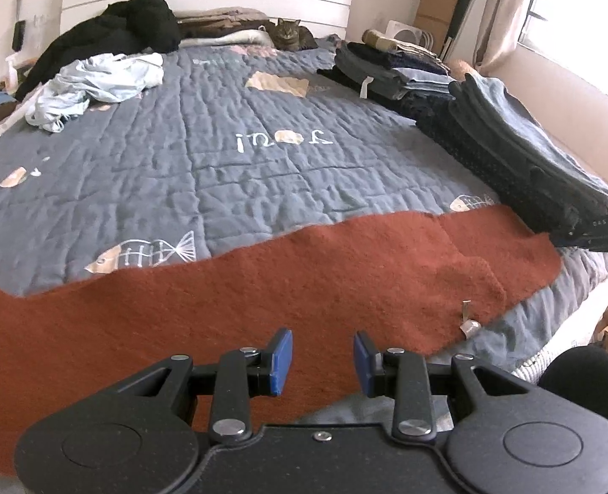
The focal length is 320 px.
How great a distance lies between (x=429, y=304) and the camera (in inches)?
13.15

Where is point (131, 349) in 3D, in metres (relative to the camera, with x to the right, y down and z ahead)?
(-0.153, 0.087, 0.239)

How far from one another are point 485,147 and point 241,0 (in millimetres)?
1510

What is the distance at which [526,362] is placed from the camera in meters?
0.315

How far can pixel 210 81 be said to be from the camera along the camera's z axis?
809mm

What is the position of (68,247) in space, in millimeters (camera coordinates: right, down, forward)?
(-287, -3, 308)

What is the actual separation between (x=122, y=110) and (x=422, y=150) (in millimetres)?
699

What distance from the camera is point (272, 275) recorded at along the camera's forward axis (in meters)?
0.327

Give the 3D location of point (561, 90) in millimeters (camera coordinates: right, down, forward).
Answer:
(1293, -831, 1076)

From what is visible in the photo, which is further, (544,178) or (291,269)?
(544,178)

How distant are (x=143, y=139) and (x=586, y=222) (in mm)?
872

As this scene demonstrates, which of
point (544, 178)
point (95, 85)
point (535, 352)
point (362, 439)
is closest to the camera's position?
point (362, 439)

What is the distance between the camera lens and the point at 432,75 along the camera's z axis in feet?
2.589

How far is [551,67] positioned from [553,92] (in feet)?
0.483

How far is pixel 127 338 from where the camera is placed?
24.4 centimetres

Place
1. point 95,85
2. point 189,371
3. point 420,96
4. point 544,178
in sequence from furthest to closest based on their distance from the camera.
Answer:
1. point 420,96
2. point 95,85
3. point 544,178
4. point 189,371

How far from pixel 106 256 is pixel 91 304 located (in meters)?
0.078

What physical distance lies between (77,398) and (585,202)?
0.811 m

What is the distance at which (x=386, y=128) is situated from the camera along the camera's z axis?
0.718 meters

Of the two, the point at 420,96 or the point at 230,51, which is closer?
the point at 420,96

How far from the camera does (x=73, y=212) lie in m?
0.349

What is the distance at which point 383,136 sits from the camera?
2.232 ft

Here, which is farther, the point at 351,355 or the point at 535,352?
the point at 535,352
